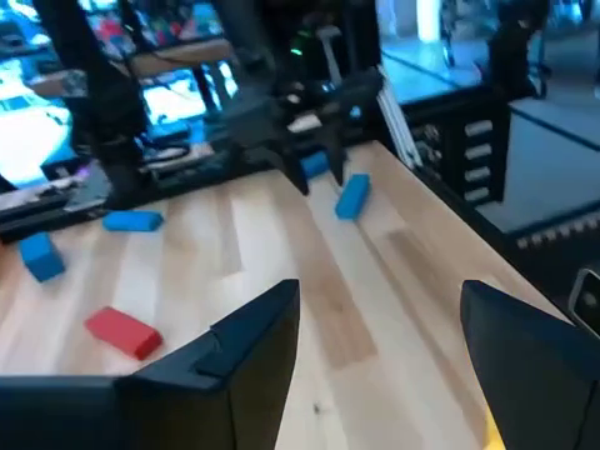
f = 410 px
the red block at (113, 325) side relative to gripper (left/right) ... Left.
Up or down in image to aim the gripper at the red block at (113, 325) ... Down.
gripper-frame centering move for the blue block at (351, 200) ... Left by 0.2 inches, down by 2.9 inches.
